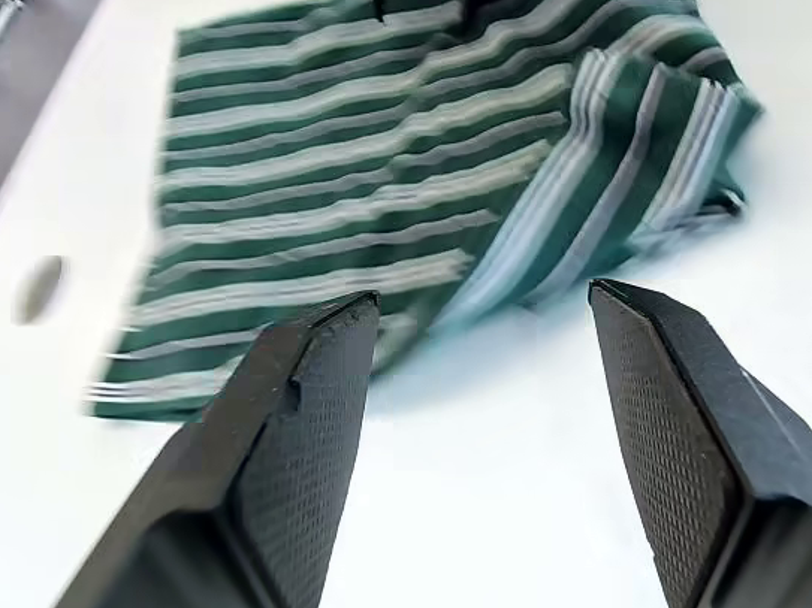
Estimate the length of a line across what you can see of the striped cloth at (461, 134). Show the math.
True size ≈ 32.0 cm
Edges: (159, 246), (716, 41)
Apparent size = √((716 - 159)² + (246 - 41)²) = 594 px
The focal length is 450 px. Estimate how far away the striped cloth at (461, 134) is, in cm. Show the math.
Depth = focal length · true size / apparent size = 450 · 32.0 / 594 = 24.2 cm
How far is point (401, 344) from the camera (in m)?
0.205
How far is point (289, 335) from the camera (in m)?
0.073
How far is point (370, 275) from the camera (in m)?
0.223
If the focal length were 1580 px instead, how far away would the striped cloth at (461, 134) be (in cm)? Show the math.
Depth = focal length · true size / apparent size = 1580 · 32.0 / 594 = 85.1 cm
